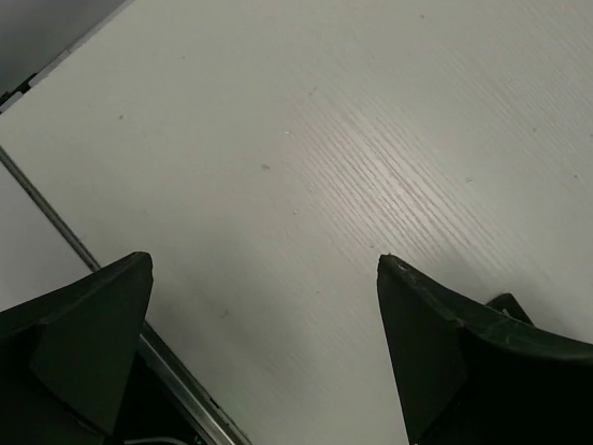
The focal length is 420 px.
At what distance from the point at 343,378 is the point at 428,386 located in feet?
0.671

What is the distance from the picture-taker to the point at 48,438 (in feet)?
0.275

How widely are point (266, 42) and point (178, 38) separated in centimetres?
6.3

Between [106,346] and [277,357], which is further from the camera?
[277,357]

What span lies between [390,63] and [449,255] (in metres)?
0.140

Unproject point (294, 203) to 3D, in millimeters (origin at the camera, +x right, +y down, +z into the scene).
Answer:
(-1, -13, 294)

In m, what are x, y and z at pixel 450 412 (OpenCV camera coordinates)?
(0.031, 0.039, 0.088)

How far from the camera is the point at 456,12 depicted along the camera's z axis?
0.301 meters

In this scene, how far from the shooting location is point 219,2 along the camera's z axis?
296 millimetres

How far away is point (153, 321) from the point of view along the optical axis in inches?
11.39

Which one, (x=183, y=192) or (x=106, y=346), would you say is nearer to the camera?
(x=106, y=346)

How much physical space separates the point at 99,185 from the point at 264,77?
139 mm

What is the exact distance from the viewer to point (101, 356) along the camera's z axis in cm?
10.8

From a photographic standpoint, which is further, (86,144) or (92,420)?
(86,144)

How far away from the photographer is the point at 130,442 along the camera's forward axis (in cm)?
28.0

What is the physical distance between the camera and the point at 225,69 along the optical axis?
0.295m

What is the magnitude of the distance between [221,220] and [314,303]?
8.6 centimetres

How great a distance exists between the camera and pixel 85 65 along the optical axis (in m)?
0.292

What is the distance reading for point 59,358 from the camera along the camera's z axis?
87 mm

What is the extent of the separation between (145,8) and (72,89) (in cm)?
7.9

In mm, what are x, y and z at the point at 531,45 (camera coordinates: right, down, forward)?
(167, -126, 302)
